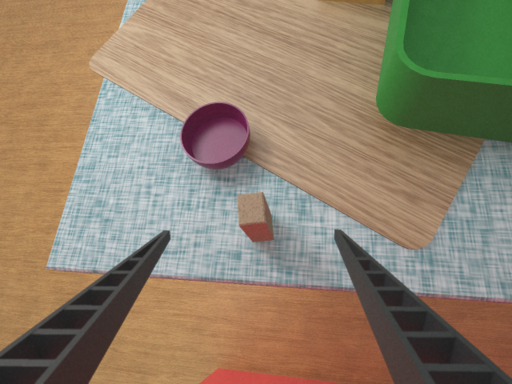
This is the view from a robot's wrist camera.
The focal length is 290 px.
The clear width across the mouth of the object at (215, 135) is 2 inches.
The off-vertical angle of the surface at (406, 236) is 90°.
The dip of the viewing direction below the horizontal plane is 68°.
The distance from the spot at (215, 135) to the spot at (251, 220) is 4 inches.
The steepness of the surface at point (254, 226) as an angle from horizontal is 88°.
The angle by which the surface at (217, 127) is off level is 0°.
